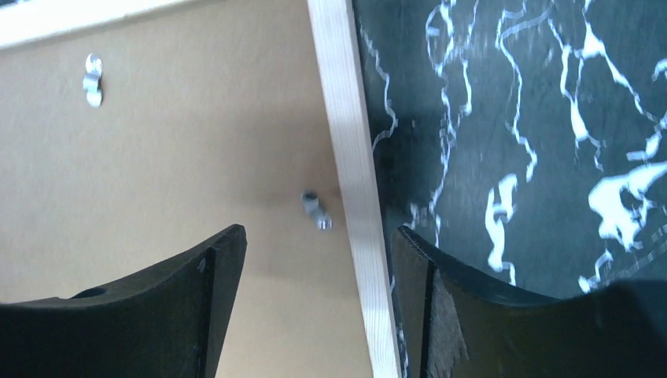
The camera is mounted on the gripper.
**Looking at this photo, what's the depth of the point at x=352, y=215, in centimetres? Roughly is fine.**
Looks like 17 centimetres.

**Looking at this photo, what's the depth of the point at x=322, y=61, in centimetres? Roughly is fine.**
Looks like 15 centimetres.

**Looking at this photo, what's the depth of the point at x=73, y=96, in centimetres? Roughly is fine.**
Looks like 17 centimetres.

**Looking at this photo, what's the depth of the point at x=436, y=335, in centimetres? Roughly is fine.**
Looks like 9 centimetres.

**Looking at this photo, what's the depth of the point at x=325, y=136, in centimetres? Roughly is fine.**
Looks like 16 centimetres.

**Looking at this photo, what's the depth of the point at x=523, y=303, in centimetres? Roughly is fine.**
Looks like 6 centimetres.

